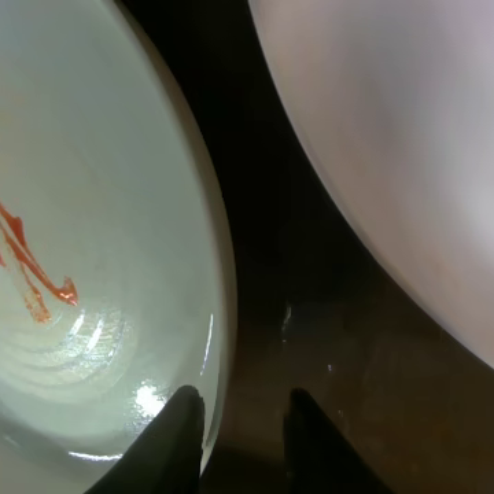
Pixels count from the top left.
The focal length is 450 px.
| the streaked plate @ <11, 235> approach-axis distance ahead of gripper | 5.7 cm. |
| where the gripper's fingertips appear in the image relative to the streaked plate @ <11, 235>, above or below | Below. |
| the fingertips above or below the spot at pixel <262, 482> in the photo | Above. |
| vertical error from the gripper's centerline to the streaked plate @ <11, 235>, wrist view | Up by 1.5 cm. |
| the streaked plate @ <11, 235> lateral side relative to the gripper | Left. |
